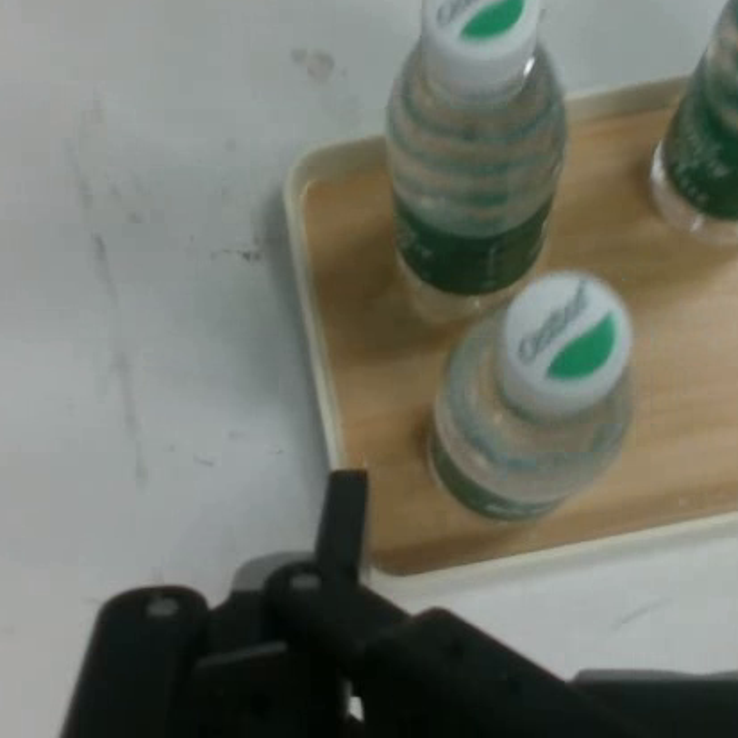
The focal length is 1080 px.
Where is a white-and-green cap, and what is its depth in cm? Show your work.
Location: (567, 327)
Edge pixels: (565, 272), (565, 415)
Apparent size = 415 - 272 = 143 px
Real size ≈ 4.0 cm
Depth = focal length × real size / apparent size = 1080 × 4.0 / 143 = 30.2 cm
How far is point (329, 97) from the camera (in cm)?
48.6
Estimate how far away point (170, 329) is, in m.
0.458
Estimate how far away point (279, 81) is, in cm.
48.9
